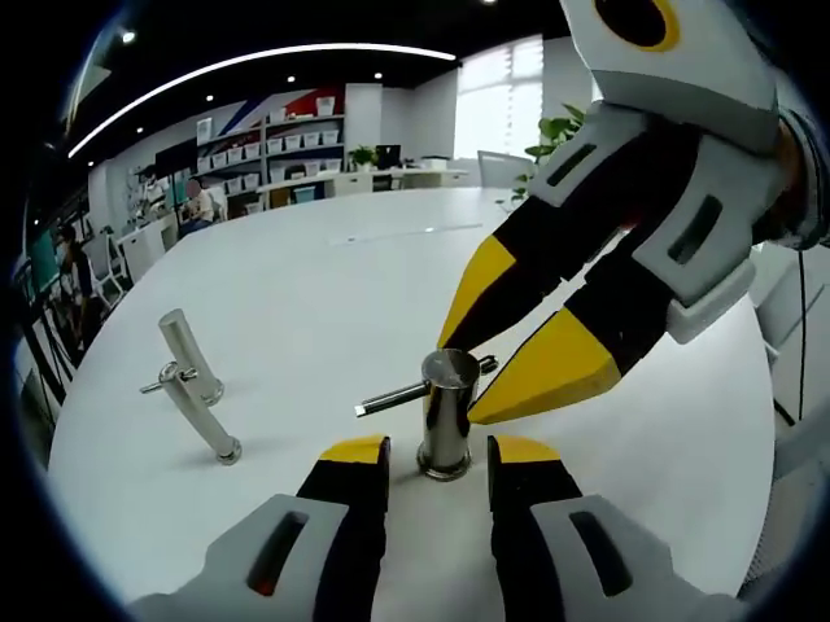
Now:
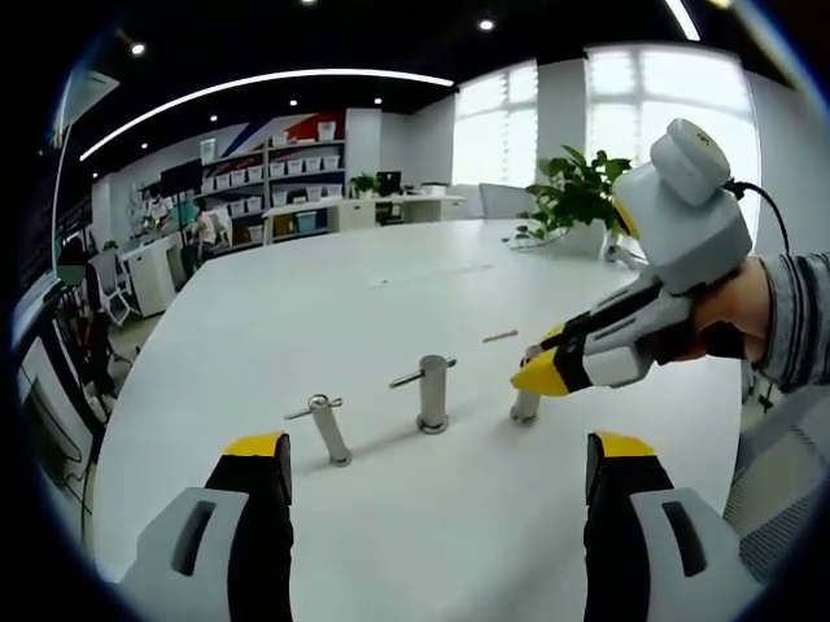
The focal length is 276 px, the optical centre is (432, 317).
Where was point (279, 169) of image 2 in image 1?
[277, 145]
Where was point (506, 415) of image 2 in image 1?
hidden
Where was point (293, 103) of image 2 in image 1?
[291, 79]
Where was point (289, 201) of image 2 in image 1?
[287, 177]
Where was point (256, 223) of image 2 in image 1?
[254, 200]
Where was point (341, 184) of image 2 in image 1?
[340, 159]
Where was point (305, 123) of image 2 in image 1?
[303, 99]
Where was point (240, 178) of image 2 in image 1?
[237, 156]
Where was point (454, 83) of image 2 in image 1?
[457, 57]
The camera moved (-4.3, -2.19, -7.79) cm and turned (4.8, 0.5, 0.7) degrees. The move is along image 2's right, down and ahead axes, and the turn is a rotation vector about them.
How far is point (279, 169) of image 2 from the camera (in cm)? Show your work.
Same point in image 1: (277, 145)
Lens distortion: too large to triangulate
Estimated depth: about 378.9 cm
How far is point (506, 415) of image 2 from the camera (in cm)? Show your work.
Same point in image 1: hidden, so can't triangulate
Estimated depth: about 22.4 cm
